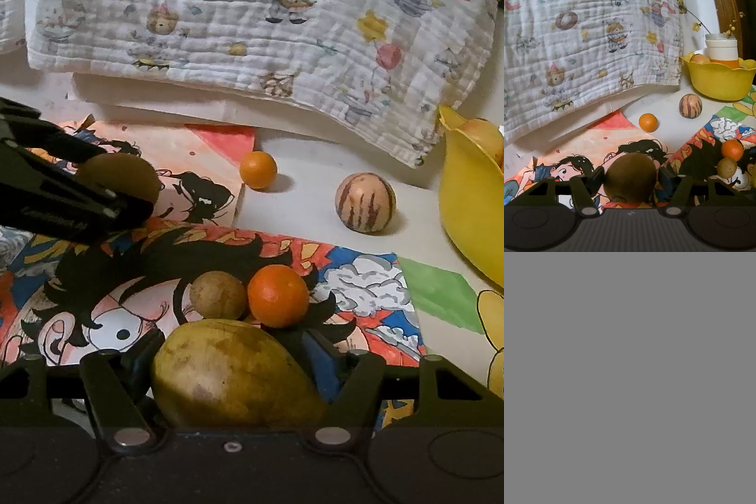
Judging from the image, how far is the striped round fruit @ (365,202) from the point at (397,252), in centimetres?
About 4.8cm.

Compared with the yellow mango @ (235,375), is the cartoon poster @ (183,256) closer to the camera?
No

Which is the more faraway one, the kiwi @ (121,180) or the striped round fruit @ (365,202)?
The farther one is the striped round fruit.

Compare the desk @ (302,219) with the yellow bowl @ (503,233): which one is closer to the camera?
The yellow bowl, I think.

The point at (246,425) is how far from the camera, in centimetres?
Roughly 9.4cm from the viewpoint.

